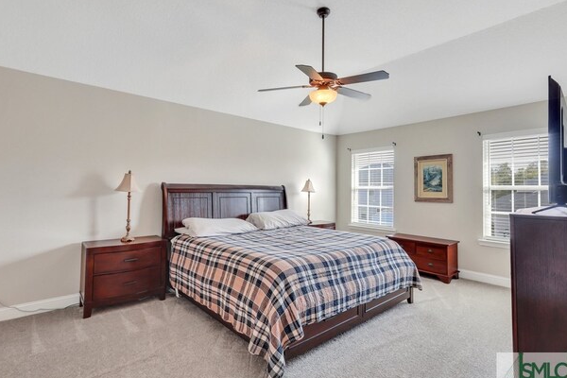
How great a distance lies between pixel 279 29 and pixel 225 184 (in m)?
2.41

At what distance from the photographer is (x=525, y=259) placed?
1.34 m

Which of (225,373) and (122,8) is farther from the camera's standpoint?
(122,8)

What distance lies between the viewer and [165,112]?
13.3ft

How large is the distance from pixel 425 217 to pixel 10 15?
18.3 feet

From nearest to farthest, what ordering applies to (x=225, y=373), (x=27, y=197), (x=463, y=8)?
(x=225, y=373) < (x=463, y=8) < (x=27, y=197)

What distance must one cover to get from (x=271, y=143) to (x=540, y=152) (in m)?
3.88

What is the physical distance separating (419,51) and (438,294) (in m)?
2.98

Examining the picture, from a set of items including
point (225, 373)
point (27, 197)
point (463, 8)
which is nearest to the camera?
point (225, 373)

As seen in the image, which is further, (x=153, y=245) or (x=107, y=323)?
(x=153, y=245)

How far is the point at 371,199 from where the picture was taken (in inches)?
225

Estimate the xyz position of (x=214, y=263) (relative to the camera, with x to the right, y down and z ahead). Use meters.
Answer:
(-0.67, 0.72, 2.83)

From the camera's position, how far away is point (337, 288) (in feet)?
8.10

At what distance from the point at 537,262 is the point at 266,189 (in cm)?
400

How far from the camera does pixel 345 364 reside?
2186mm

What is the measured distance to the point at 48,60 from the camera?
3064 mm

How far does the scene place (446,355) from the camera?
2.27 metres

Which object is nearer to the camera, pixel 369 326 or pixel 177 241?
pixel 369 326

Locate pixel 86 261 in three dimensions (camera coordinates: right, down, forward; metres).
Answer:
(-2.02, 0.74, 3.03)

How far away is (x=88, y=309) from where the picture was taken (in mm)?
3029

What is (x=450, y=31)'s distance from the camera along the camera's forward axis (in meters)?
2.94

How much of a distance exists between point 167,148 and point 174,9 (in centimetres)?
186

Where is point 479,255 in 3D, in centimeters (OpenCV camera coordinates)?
(286, 97, 415)
